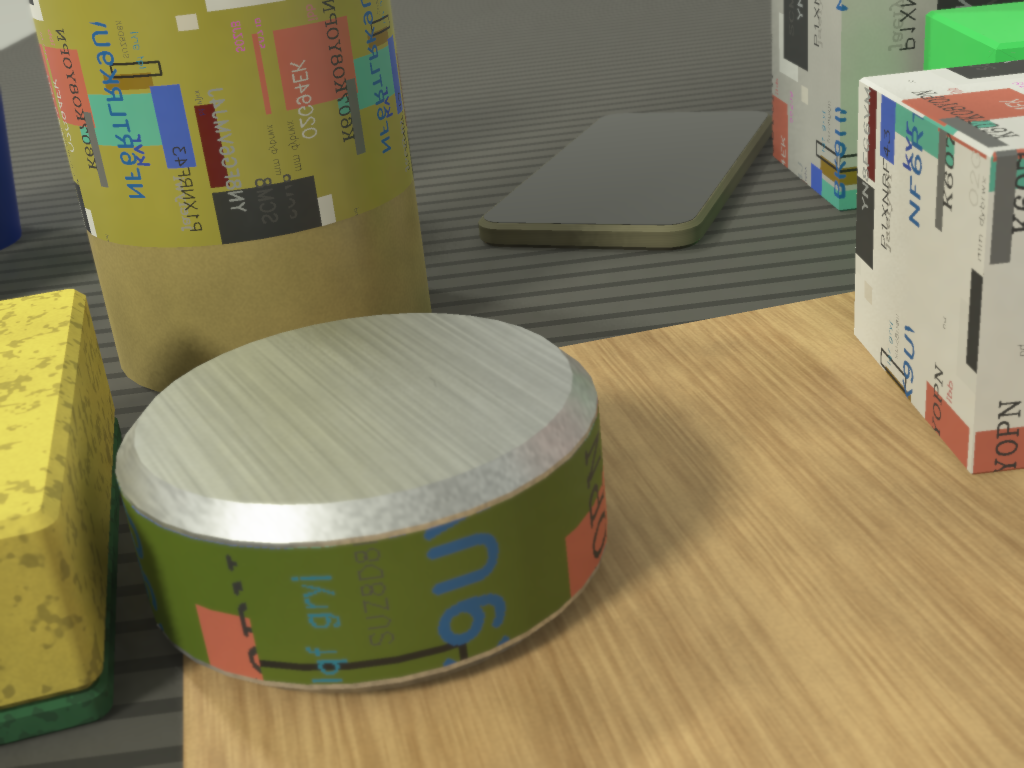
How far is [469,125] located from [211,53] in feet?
0.983

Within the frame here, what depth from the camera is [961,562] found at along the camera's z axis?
0.699ft

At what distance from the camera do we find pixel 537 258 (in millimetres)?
385

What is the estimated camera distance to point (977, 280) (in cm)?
22.4

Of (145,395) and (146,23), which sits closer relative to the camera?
(146,23)

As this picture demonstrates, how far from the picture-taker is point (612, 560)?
8.83 inches

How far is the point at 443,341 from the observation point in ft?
0.773

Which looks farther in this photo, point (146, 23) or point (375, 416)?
point (146, 23)

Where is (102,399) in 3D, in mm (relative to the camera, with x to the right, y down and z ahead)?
(-90, 3, 270)

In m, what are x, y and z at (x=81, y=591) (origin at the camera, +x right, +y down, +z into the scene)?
(-0.067, 0.032, 0.191)

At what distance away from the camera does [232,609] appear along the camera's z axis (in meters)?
0.190

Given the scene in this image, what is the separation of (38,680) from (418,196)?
0.986 ft

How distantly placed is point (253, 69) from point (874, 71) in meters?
0.200

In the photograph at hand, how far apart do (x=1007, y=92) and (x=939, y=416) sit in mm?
68

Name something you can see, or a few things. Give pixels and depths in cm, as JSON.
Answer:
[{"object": "phone", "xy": [632, 183], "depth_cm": 42.2}]

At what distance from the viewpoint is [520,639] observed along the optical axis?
198mm

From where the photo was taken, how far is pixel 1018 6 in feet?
1.165

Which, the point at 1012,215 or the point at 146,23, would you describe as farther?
the point at 146,23
